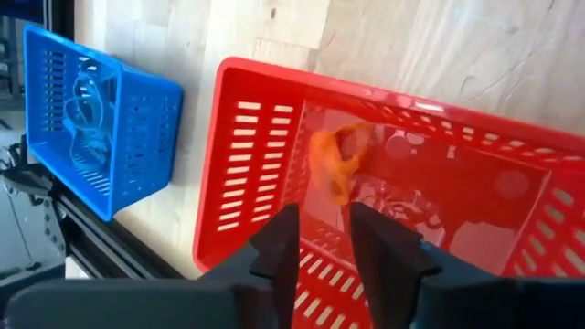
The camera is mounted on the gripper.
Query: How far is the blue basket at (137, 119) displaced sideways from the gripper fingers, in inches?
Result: Left: 4.7in.
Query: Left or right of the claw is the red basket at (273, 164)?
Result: Left.
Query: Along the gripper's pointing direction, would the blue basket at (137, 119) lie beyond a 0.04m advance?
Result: Yes.
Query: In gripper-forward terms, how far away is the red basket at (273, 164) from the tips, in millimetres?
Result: 73mm.
